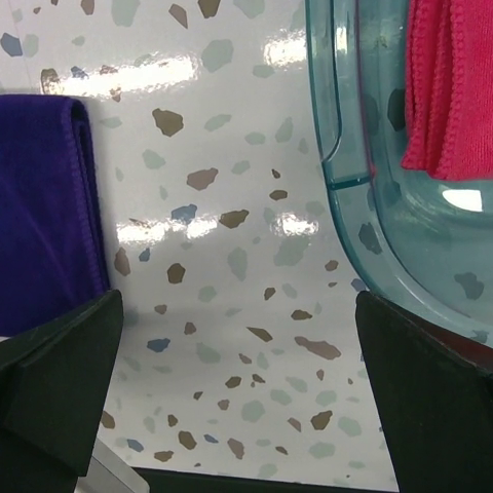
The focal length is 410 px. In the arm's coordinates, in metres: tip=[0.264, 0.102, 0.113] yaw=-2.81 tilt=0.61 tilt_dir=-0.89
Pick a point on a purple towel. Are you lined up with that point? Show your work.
Purple towel: at (4, 257)
Spot straight below the gripper: (280, 231)
Gap right in the image: about -0.196 m
Gap up in the image: about -0.028 m
Image right, in the arm's axes = (cos(yaw), sin(yaw)) = (cos(-2.81), sin(-2.81)) = (-0.946, -0.326)
Image up, in the arm's axes = (-sin(yaw), cos(yaw)) = (0.326, -0.946)
Move = gap right * image right + gap up * image up = -0.196 * (-0.946, -0.326) + (-0.028) * (0.326, -0.946) = (0.176, 0.090) m
Target = tip + move = (0.264, 0.102) + (0.176, 0.090) = (0.440, 0.192) m
Length of the move = sqrt(0.176^2 + 0.090^2) = 0.198 m
Lined up (within 0.02 m)? 0.198 >= 0.02, so no
